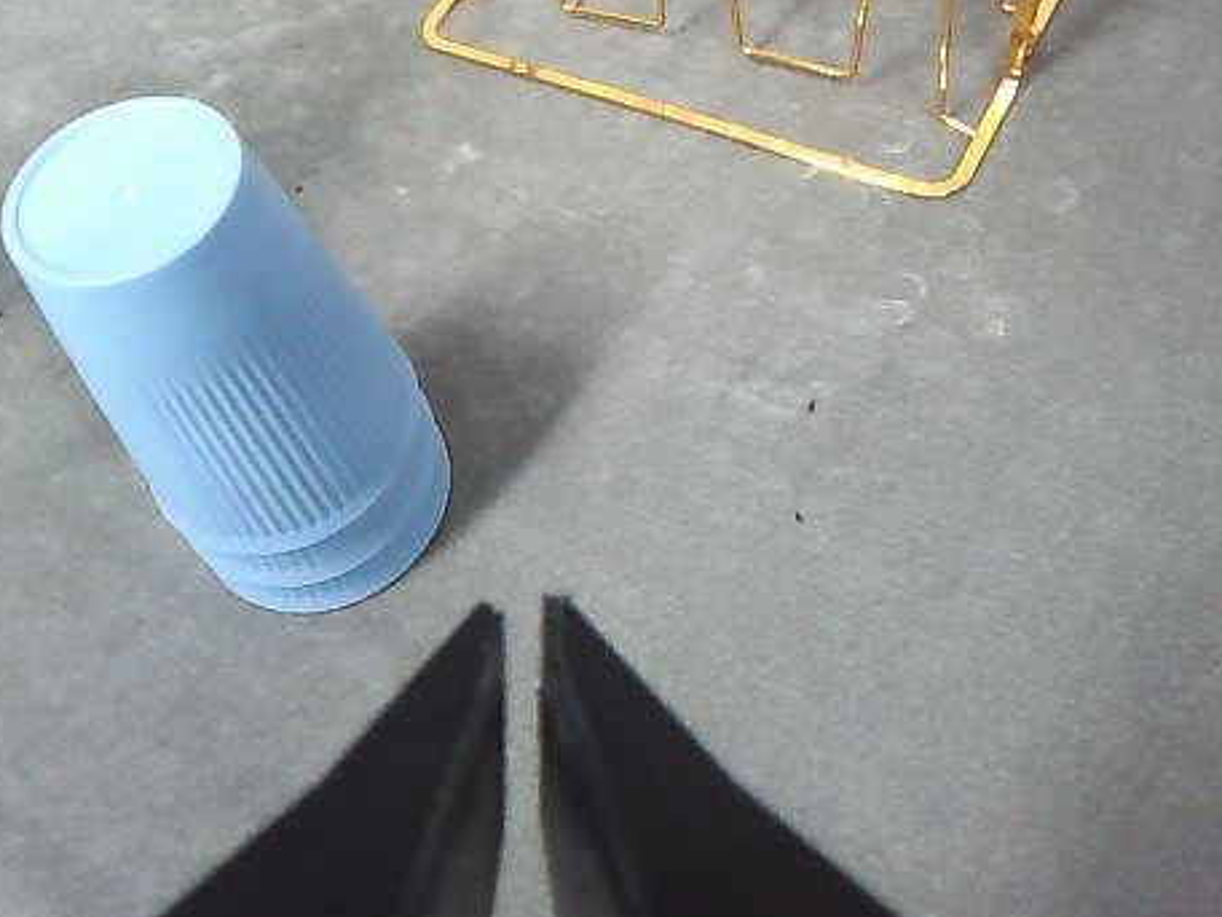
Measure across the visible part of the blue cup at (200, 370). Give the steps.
Physical size ≈ 6.9 cm
Edges: (112, 425), (350, 279)
Size in pixels = sqrt((350 - 112)^2 + (425 - 279)^2) = 279 px
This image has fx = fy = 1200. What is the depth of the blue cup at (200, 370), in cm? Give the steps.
Depth = focal length * physical size / size in pixels = 1200 * 6.9 / 279 = 29.7 cm
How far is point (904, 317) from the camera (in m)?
0.393
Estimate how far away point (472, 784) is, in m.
0.092
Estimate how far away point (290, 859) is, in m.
0.077
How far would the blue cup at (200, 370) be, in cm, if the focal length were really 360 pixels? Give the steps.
Depth = focal length * physical size / size in pixels = 360 * 6.9 / 279 = 8.9 cm
